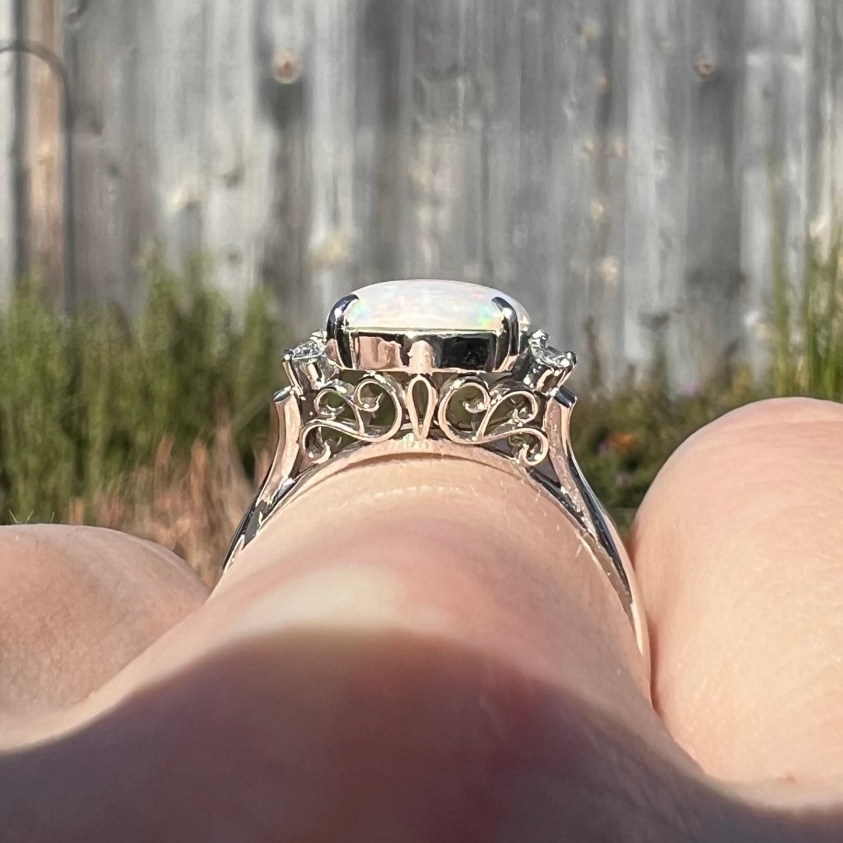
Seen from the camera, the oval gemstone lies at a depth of 8 cm.
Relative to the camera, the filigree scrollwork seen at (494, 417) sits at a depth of 9 cm.
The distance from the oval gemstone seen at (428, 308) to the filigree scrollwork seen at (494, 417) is 1 cm.
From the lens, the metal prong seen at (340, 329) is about 8 cm away.
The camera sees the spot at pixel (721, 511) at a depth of 8 cm.
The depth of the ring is 8 cm.
